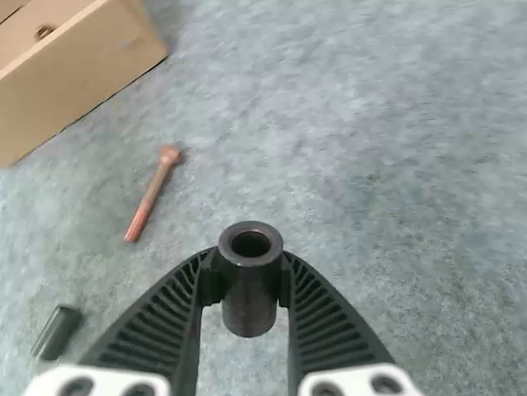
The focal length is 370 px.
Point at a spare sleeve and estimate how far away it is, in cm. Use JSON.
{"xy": [57, 332], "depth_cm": 24.6}
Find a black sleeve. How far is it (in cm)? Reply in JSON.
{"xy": [249, 276], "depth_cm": 11.0}
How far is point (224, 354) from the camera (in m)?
0.22
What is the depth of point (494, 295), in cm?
19.3
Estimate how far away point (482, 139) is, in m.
0.22
